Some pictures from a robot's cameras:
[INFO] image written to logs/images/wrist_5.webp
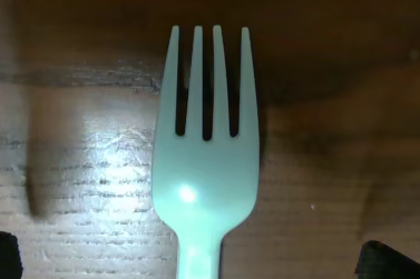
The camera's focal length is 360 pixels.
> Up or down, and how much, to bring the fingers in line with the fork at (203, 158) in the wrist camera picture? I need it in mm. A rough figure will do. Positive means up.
+30
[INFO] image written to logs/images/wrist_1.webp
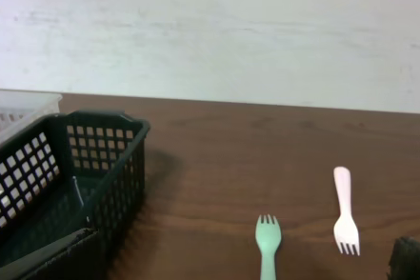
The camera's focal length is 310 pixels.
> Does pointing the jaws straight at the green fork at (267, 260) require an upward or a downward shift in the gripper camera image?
down
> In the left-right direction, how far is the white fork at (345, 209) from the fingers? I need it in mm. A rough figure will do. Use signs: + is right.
+116
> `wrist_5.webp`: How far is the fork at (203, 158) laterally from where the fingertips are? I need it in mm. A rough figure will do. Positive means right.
+4
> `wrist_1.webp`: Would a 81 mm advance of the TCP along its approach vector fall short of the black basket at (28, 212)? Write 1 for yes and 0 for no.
1
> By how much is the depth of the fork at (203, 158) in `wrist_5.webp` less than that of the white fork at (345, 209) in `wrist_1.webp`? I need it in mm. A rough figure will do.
271
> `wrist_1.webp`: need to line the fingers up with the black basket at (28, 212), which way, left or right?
left
